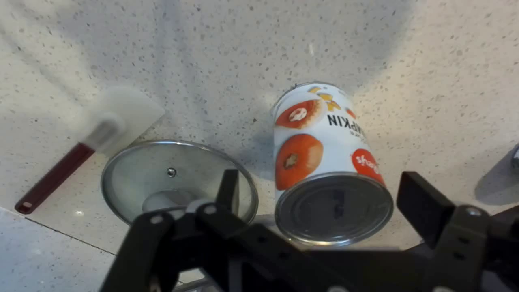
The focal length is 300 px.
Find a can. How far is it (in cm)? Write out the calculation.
Position in the image: (330, 150)
Endpoints: (275, 185), (369, 146)
Size in the image = √((369 - 275)² + (185 - 146)²) = 102 px
Real size ≈ 6.6 cm
Depth = focal length × real size / size in the image = 300 × 6.6 / 102 = 19.4 cm
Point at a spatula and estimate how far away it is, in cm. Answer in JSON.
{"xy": [57, 177], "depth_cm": 32.2}
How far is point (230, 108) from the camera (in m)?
0.274
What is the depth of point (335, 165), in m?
0.170
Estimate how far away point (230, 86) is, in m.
0.259
